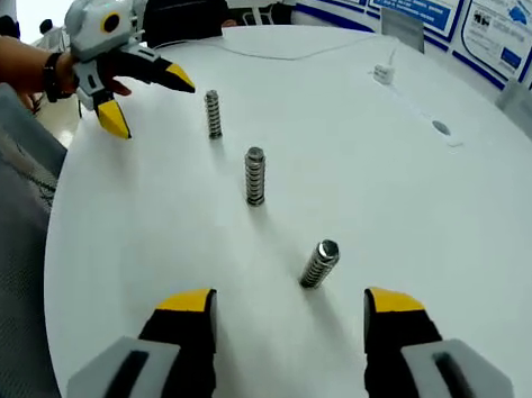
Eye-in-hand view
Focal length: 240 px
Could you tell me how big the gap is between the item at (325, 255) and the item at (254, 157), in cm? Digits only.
7.4
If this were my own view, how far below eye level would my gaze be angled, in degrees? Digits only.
53
